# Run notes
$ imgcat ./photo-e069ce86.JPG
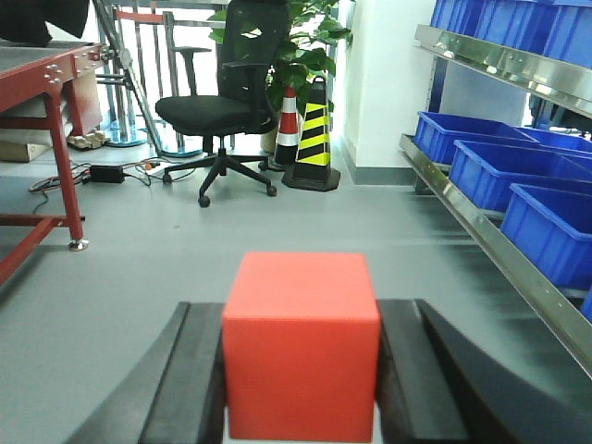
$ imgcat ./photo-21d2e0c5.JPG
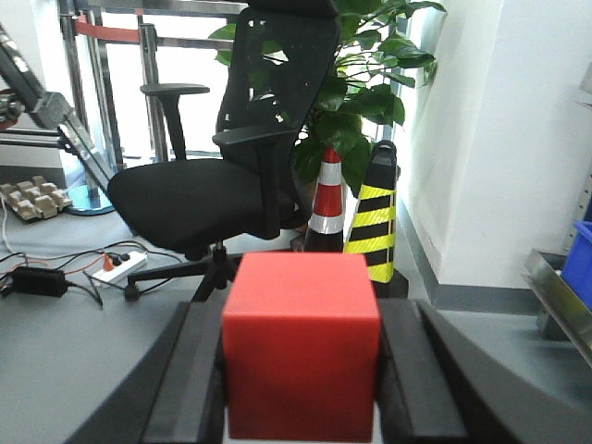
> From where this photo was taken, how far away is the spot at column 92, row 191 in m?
2.26 meters
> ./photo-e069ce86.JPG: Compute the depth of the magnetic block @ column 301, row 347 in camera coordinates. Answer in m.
0.09 meters
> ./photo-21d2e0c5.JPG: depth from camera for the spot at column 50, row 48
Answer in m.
2.14 meters
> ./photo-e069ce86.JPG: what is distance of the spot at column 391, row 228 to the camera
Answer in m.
2.23 meters
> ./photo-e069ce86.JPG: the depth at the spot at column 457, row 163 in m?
1.86 meters
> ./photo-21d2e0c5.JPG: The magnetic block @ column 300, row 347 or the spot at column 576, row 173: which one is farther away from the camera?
the spot at column 576, row 173
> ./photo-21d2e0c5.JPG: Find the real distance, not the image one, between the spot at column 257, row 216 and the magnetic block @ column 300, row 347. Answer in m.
1.22 meters
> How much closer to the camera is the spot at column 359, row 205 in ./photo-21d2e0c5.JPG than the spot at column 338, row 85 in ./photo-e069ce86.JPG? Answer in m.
1.77 meters
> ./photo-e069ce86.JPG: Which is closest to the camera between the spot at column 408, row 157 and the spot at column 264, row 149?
the spot at column 408, row 157
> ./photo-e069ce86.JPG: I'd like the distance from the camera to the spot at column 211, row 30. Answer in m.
3.09 meters
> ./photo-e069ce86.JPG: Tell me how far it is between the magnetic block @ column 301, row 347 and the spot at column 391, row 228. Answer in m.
2.19 meters
